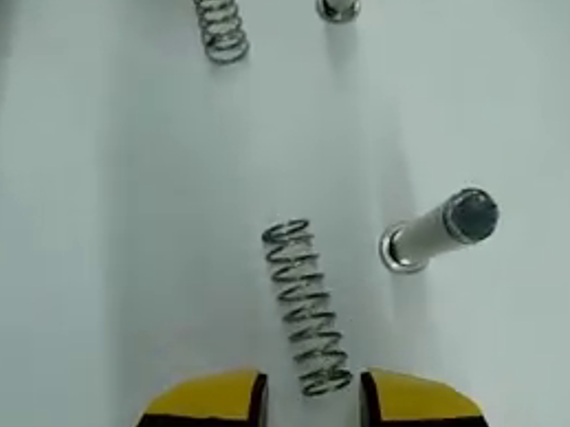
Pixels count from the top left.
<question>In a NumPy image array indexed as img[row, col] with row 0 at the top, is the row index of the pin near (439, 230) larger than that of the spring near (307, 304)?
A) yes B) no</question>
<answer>B</answer>
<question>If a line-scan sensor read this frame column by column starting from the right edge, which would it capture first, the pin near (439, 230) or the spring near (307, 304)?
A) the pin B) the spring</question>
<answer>A</answer>
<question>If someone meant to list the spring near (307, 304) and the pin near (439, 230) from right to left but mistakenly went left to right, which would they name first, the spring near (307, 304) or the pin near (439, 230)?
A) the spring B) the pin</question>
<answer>A</answer>
